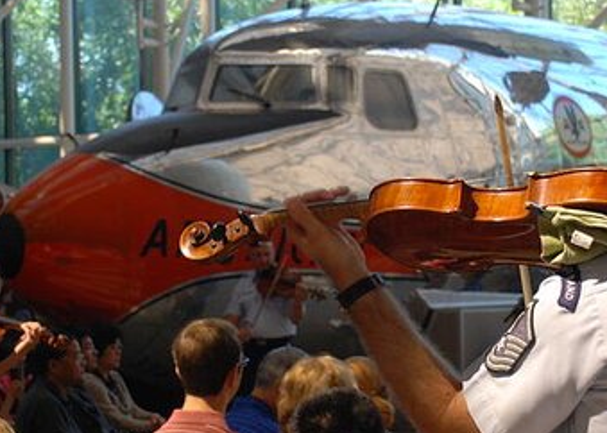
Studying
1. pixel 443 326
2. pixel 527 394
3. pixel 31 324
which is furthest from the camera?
pixel 443 326

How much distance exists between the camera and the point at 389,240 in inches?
121

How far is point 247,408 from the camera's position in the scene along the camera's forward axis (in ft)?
18.9

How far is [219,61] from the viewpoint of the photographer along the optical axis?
1012 centimetres

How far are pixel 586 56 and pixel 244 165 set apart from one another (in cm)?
310

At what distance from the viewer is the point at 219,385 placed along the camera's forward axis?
4.87 meters

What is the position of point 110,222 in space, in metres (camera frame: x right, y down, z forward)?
(-1.16, 0.04, 9.22)

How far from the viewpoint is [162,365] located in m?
9.75

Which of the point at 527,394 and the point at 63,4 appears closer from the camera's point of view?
the point at 527,394

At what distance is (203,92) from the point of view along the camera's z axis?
10.1 metres

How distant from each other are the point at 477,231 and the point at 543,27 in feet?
28.0

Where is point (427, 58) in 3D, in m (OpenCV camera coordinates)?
(0.79, -1.02, 9.78)

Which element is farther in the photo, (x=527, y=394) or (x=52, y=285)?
(x=52, y=285)

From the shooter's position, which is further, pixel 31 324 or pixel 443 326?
pixel 443 326

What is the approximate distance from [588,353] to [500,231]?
91cm

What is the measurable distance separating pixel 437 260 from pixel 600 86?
25.4 feet

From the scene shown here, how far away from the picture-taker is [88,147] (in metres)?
9.78

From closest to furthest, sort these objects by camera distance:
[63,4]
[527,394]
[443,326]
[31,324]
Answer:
[527,394]
[31,324]
[443,326]
[63,4]

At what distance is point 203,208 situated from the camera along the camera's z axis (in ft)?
30.2

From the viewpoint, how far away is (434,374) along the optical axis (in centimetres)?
225

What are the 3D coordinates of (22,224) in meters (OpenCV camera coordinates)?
(-1.69, 0.05, 9.28)

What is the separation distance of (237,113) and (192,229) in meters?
6.22

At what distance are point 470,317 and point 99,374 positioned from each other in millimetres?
2280
